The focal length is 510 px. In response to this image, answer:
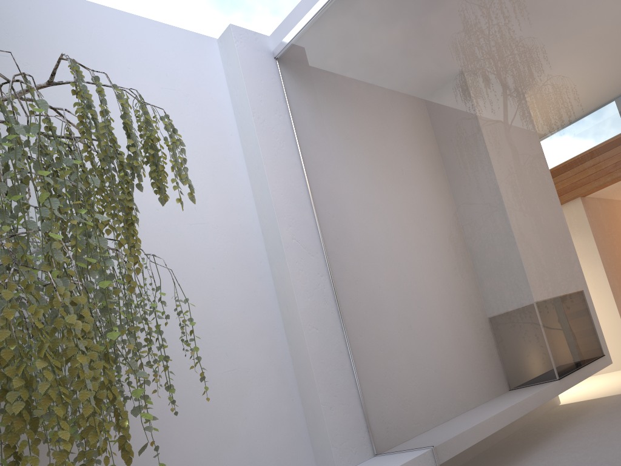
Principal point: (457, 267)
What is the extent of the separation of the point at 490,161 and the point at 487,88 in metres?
0.35

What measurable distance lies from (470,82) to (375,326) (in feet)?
4.89

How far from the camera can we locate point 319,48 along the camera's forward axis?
3268 mm

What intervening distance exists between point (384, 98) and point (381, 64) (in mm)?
196

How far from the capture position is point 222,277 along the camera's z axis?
9.77 feet

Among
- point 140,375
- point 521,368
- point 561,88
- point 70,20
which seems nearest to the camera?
point 140,375

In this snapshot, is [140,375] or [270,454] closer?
[140,375]

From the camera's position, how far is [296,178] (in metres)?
3.37

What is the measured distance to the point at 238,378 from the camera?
286 cm

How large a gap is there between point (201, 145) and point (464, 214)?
176 cm

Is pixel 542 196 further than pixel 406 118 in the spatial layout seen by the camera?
No

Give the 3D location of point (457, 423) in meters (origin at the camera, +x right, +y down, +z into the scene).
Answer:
(0.03, 0.84, 2.74)

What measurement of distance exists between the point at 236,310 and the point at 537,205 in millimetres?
1837

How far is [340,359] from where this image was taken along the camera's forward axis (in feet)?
10.5

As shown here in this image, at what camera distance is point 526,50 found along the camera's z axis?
237 cm

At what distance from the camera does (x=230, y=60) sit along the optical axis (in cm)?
339

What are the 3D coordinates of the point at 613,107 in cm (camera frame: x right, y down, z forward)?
(65, -67, 214)

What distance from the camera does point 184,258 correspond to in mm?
2847

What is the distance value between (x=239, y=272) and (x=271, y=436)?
0.99 m

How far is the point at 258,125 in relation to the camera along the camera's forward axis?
10.7 ft

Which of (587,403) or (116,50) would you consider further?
(116,50)

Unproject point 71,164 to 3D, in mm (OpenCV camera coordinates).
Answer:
(-1044, -279, 1384)

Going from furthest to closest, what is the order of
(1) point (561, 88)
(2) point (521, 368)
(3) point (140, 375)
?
(2) point (521, 368) > (1) point (561, 88) > (3) point (140, 375)
